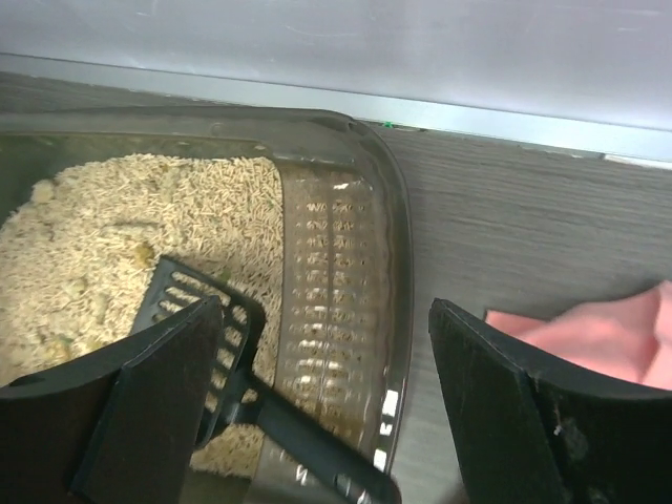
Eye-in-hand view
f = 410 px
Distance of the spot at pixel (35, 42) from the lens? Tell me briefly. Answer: The spot at pixel (35, 42) sits 37 centimetres from the camera.
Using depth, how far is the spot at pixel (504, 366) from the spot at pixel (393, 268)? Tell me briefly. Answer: Straight-line distance, the spot at pixel (504, 366) to the spot at pixel (393, 268): 14 centimetres.
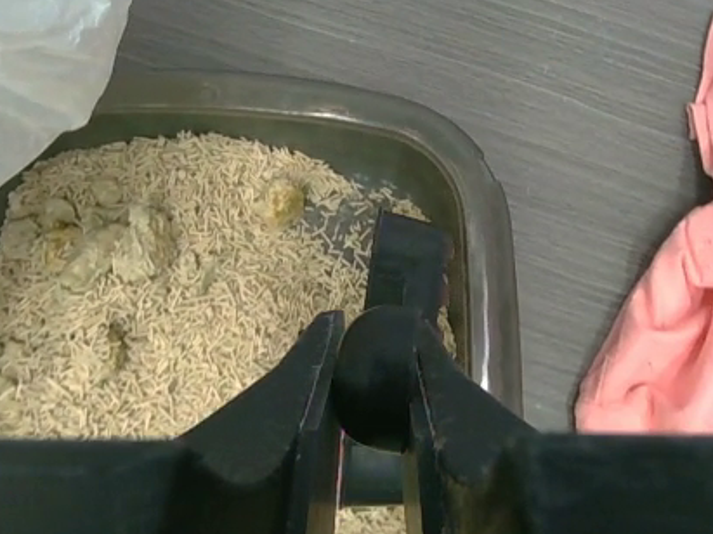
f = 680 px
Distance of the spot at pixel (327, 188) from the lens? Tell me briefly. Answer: The spot at pixel (327, 188) sits 36 centimetres from the camera.
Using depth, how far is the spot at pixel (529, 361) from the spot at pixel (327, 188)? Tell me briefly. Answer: Straight-line distance, the spot at pixel (529, 361) to the spot at pixel (327, 188): 14 centimetres.
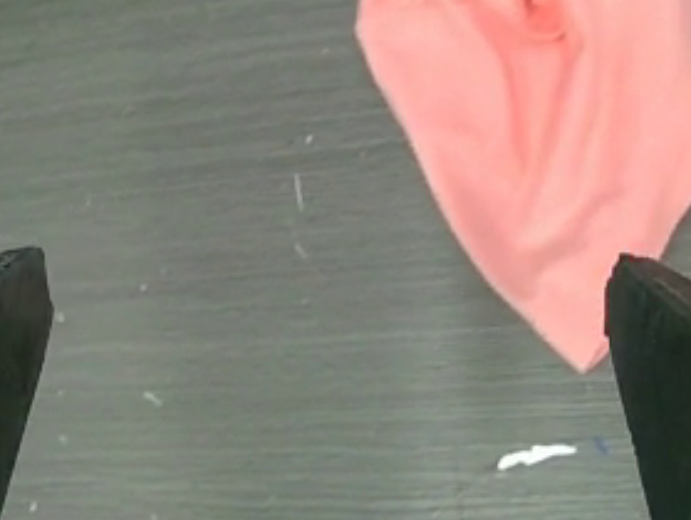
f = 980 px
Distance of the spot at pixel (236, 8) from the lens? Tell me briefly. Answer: The spot at pixel (236, 8) sits 45 centimetres from the camera.
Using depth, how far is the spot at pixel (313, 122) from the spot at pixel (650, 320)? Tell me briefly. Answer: Straight-line distance, the spot at pixel (313, 122) to the spot at pixel (650, 320): 32 centimetres.
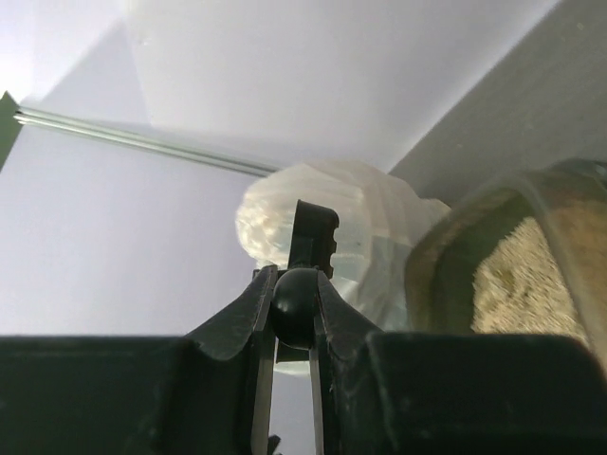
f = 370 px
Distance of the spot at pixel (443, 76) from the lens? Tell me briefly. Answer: The spot at pixel (443, 76) sits 62 centimetres from the camera.
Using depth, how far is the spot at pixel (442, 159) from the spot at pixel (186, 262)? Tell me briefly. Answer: Straight-line distance, the spot at pixel (442, 159) to the spot at pixel (186, 262): 63 centimetres.
